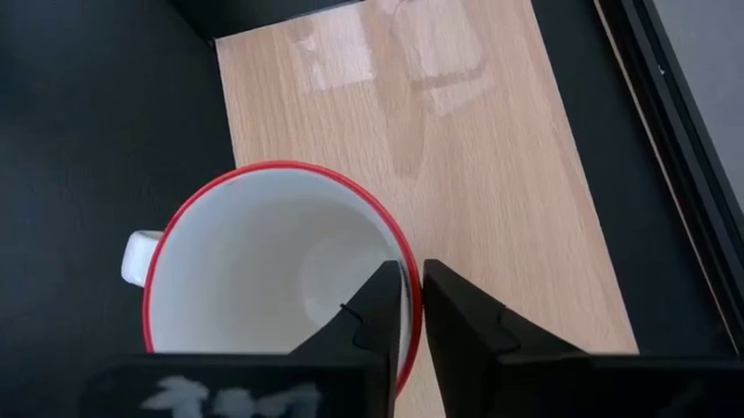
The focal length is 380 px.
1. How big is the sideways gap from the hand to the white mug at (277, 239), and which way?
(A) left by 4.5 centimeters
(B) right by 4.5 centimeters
A
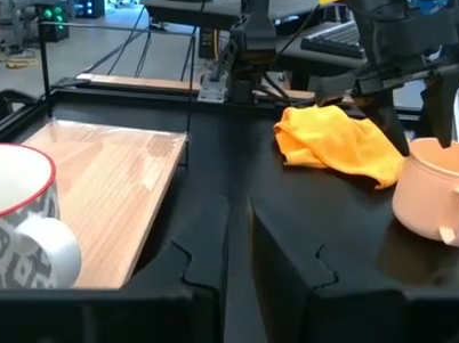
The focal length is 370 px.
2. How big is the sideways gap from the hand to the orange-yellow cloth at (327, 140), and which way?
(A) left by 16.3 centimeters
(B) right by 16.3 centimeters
B
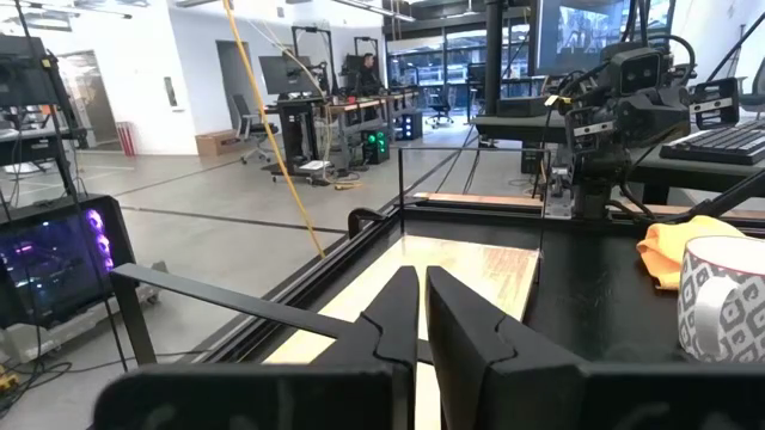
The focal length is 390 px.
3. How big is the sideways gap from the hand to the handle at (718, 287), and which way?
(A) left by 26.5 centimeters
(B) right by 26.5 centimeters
B
